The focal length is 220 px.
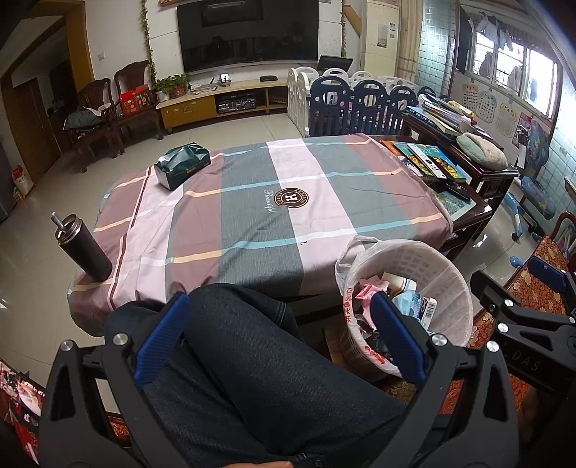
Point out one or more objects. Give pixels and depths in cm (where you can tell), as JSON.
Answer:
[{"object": "tissue box", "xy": [182, 166], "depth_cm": 57.8}, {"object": "dark flask", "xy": [84, 248]}, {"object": "tablecloth", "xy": [252, 201], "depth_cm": 53.8}]

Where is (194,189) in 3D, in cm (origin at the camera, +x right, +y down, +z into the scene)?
(-23.1, -11.7, 57.4)

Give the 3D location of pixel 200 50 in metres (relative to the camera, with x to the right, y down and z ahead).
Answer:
(-0.932, -2.161, 1.847)

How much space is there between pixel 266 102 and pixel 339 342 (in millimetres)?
2528

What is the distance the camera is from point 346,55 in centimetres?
224.7

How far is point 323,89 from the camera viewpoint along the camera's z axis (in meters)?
1.480

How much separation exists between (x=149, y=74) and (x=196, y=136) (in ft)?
4.084

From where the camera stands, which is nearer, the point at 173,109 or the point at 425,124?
the point at 425,124

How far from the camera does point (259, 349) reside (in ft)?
0.765

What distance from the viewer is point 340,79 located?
1.425 meters

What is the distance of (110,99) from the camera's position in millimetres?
1840

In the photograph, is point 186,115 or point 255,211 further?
point 186,115

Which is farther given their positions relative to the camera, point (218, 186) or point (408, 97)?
point (408, 97)

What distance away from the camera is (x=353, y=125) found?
1.763m

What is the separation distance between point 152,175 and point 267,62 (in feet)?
8.111

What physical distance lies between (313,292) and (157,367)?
0.387m

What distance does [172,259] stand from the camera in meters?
0.423

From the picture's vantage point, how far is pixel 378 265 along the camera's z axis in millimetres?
443
